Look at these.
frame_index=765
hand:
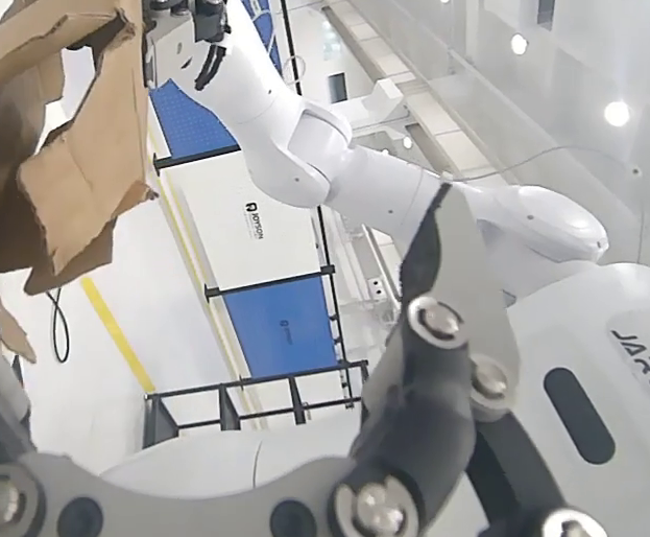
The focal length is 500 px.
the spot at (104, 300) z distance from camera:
7.0 feet
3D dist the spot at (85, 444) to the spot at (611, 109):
15.9 feet
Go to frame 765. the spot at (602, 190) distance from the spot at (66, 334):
16.1 feet
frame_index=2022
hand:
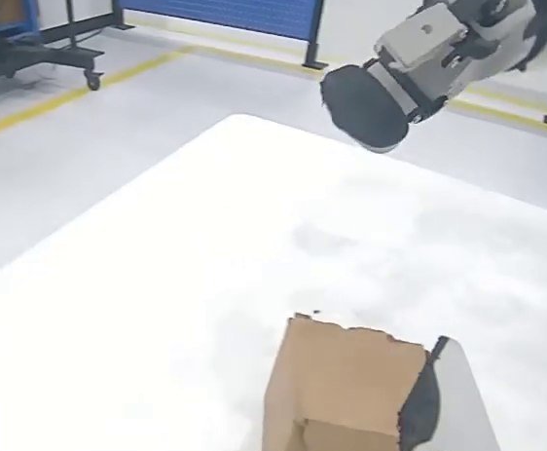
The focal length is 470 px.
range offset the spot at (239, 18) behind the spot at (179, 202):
9.1 feet
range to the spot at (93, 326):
1.1 feet
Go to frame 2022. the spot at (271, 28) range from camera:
10.7 feet
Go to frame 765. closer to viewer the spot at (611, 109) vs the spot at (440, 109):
The spot at (611, 109)
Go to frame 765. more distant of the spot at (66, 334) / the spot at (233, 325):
The spot at (233, 325)
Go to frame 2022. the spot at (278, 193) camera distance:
1.9 feet
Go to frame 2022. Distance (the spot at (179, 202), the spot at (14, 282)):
0.7 feet
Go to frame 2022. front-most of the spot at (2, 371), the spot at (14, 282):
The spot at (2, 371)
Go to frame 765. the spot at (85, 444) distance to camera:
5.8 feet
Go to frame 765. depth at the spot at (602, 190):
16.8 feet
